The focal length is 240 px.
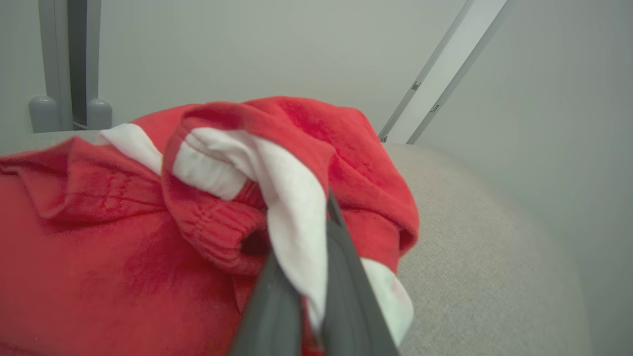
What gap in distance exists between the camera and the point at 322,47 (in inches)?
25.29

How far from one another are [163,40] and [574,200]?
3.399ft

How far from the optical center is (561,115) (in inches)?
26.57

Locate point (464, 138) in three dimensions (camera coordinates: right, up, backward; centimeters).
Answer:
(53.9, 13.6, -85.4)

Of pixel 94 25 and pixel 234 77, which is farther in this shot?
pixel 234 77

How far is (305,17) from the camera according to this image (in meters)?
0.562

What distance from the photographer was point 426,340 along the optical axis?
0.538 ft

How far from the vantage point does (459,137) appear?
86.6 cm

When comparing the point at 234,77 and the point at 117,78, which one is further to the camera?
the point at 234,77

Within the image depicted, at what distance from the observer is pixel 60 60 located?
36.6 cm

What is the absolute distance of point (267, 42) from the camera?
550mm

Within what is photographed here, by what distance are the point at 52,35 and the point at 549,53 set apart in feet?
3.660

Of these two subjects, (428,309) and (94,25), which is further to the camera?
(94,25)

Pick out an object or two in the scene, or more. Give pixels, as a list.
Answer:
- clothing (123, 238)
- seat (470, 238)

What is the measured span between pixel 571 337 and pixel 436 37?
959 millimetres

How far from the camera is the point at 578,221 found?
60.3 cm

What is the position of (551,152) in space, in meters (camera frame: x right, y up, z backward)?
(0.695, 0.071, -0.678)

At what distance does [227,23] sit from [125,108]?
0.265 m
